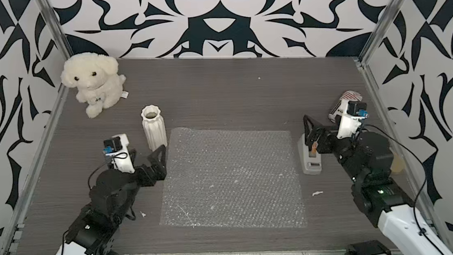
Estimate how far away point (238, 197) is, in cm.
88.3
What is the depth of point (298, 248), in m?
0.81
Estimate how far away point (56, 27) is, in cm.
111.8
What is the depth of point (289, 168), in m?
0.94
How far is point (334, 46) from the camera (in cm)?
122.7
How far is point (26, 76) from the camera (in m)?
0.98
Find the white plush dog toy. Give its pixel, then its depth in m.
(96, 79), 0.949 m
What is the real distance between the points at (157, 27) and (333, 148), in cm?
74.7
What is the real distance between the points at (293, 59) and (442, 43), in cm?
50.0
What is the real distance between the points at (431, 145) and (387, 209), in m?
0.50
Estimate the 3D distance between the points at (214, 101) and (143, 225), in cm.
46.5
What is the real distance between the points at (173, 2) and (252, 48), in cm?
36.7
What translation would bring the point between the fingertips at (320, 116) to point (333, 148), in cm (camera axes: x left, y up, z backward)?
0.3, -6.5, 9.5
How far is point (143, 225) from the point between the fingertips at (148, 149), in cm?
21.5
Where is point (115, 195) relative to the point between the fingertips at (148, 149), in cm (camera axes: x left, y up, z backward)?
2.7, -5.1, 20.8
